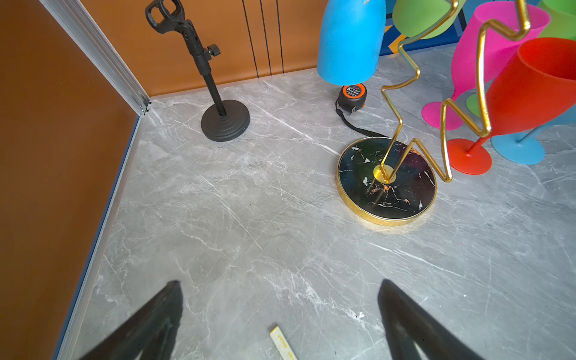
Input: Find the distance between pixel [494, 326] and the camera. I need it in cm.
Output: 24.5cm
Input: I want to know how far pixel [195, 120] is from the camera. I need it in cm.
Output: 48.2cm
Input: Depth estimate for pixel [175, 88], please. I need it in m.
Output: 0.571m
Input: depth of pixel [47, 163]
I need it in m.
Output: 0.336m
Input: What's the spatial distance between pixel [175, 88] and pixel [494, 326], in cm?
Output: 76.3cm
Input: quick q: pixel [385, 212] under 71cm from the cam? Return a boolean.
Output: True
